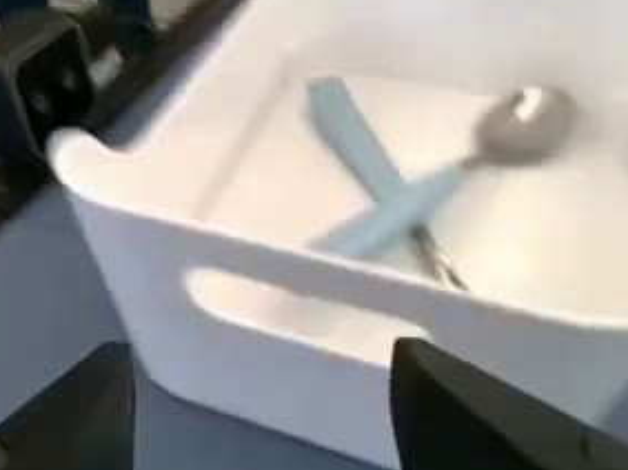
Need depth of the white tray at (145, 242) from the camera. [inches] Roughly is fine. 6 inches.
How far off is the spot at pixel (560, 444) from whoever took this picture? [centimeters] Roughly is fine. 8 centimeters.
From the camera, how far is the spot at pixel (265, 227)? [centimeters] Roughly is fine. 26 centimeters.
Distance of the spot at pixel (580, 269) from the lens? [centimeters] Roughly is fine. 26 centimeters.
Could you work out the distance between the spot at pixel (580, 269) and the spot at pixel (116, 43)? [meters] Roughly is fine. 0.21 meters.
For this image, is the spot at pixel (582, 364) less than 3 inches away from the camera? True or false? False.
